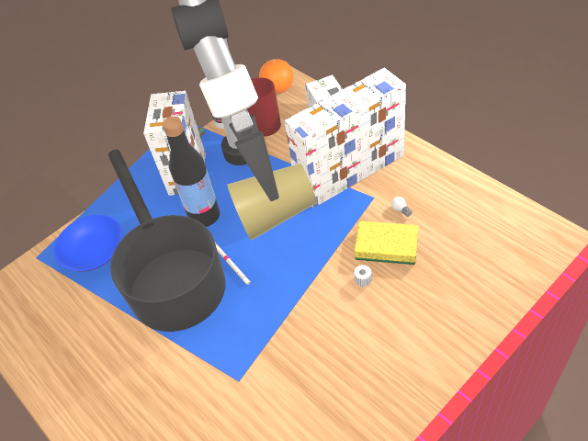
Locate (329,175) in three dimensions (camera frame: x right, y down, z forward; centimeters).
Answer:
(6.3, -7.9, 112.8)

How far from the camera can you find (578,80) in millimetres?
2351

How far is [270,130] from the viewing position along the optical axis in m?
1.291

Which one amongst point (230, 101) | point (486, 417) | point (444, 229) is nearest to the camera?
point (230, 101)

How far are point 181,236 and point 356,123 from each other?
0.359m

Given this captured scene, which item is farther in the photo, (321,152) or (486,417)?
(321,152)

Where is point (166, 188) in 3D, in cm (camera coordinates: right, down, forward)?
(-24.2, -6.0, 121.0)

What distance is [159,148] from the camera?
1.126 metres

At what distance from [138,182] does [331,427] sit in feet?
2.047

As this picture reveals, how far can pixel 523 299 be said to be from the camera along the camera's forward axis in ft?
3.286

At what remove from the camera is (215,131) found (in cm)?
132.6

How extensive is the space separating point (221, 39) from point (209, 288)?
1.275ft

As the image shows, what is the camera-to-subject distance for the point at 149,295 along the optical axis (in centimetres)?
108.0

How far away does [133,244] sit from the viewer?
3.512 ft

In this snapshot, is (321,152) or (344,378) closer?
(344,378)

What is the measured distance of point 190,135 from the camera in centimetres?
116.6

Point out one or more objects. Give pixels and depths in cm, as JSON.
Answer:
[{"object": "bowl", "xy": [87, 243], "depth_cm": 116.8}, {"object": "sponge", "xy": [386, 243], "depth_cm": 106.6}]

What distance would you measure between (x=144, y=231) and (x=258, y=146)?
0.334m
